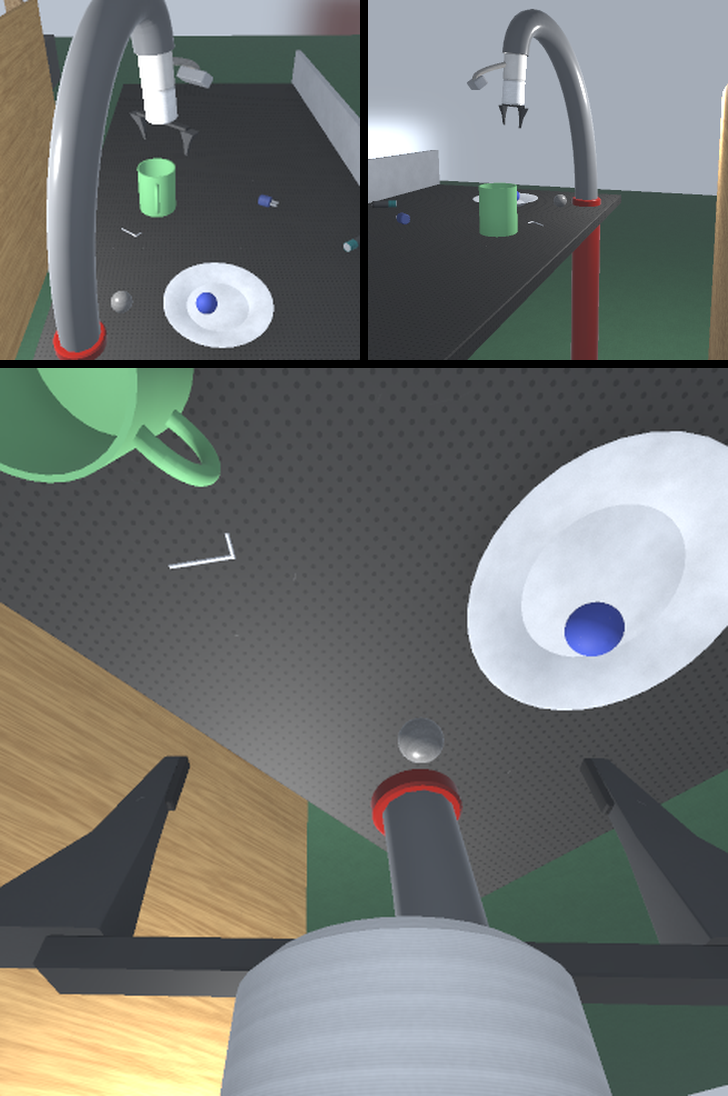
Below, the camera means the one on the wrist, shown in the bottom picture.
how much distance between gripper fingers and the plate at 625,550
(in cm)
About 32.1 cm straight-line.
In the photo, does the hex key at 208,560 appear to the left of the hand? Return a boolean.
True
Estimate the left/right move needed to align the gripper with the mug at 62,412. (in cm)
Estimate: 17.4 cm to the left.
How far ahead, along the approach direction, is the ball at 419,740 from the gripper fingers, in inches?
Around 8.3 in to go.
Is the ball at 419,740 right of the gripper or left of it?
Should be right.
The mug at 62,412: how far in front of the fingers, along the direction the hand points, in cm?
23.2 cm or so.
